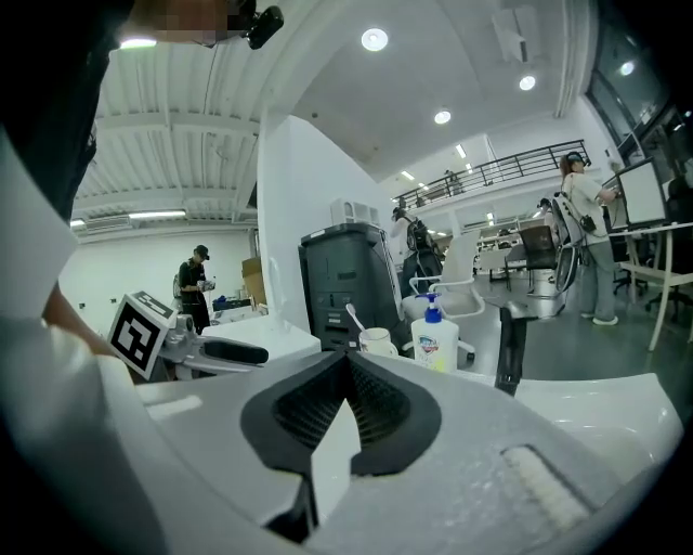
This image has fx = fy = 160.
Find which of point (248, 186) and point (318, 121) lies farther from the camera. point (318, 121)
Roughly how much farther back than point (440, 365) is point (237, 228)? 345 centimeters
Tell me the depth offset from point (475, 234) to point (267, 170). 20 centimeters
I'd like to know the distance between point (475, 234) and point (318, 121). 536 centimeters
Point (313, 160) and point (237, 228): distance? 275 centimeters
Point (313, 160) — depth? 231 centimeters
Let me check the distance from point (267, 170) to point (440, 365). 146 centimeters
